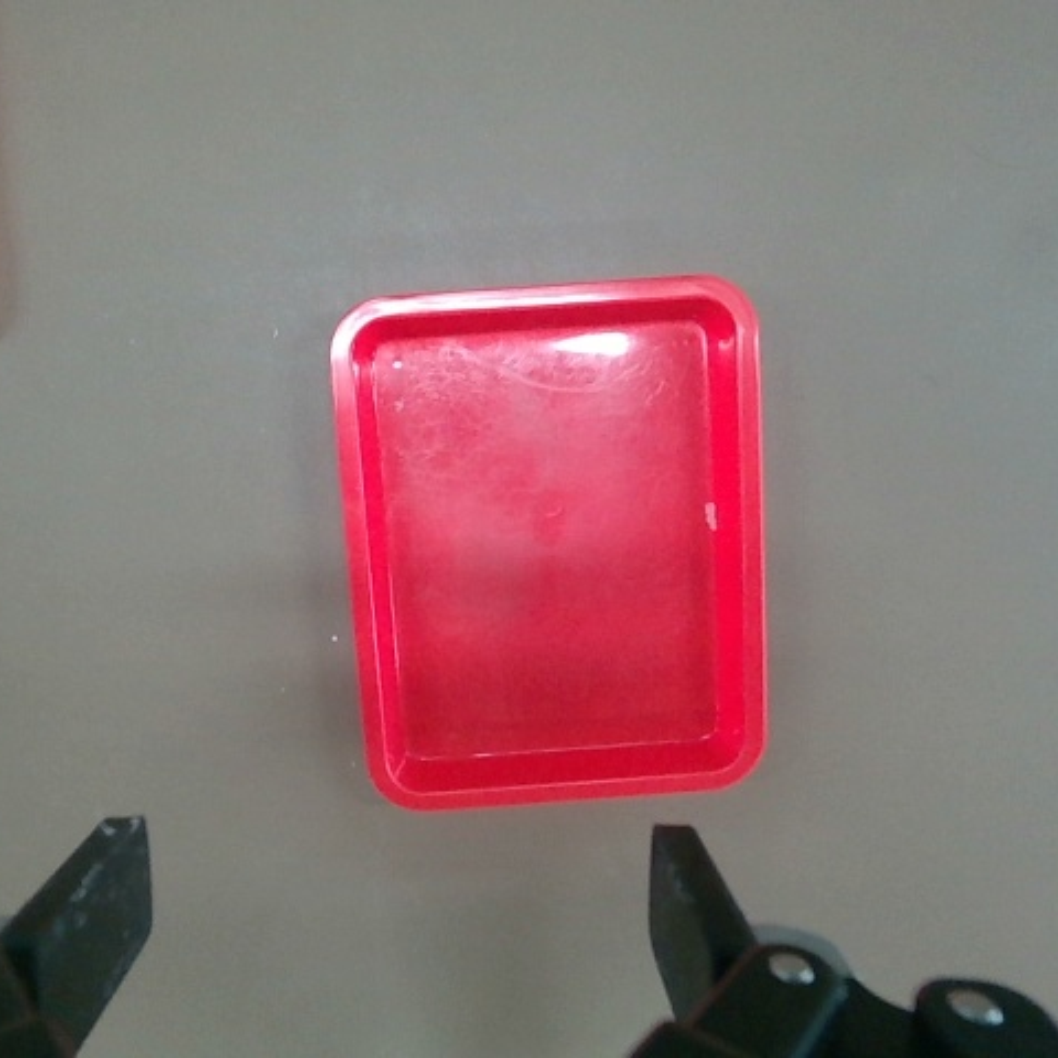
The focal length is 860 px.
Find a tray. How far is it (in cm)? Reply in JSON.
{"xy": [552, 441], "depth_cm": 55.8}
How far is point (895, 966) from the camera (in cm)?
61.8
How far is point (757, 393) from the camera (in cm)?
53.4
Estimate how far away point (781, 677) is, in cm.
58.4
